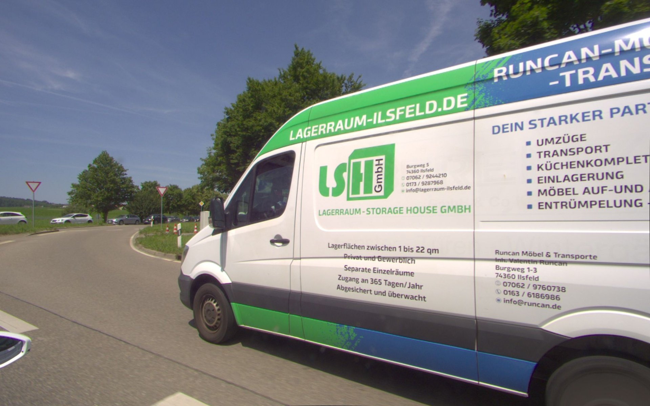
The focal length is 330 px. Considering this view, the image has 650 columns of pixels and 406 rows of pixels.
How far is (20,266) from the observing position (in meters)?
9.42

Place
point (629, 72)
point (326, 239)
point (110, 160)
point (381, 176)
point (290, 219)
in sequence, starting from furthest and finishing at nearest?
point (110, 160)
point (290, 219)
point (326, 239)
point (381, 176)
point (629, 72)

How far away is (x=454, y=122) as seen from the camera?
246cm

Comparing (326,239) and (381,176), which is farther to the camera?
(326,239)

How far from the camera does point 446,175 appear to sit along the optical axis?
2.40 metres

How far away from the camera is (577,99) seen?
2.05 m

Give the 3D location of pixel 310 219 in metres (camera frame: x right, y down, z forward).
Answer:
(-0.13, 0.10, 3.08)

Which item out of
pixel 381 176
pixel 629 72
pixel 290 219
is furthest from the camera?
pixel 290 219

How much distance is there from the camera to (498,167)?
2247 mm

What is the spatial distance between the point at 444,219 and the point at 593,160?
915mm

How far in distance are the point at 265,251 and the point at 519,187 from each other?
2.30 meters

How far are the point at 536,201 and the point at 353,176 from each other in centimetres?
135

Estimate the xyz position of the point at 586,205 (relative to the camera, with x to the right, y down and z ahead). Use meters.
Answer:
(1.52, -0.02, 1.94)

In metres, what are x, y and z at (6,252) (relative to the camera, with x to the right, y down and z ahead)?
(-11.64, 1.51, 12.14)

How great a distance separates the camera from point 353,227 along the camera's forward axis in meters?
2.83

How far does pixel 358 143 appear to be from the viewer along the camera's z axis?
291 cm

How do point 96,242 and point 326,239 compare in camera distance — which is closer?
point 326,239

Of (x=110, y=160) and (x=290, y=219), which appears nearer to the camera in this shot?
(x=290, y=219)

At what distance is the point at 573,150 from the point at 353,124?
63.0 inches

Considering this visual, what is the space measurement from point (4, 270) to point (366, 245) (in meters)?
10.7

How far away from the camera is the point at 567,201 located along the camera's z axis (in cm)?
201

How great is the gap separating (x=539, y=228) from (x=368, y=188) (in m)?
1.24

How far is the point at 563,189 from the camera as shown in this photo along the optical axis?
2030mm
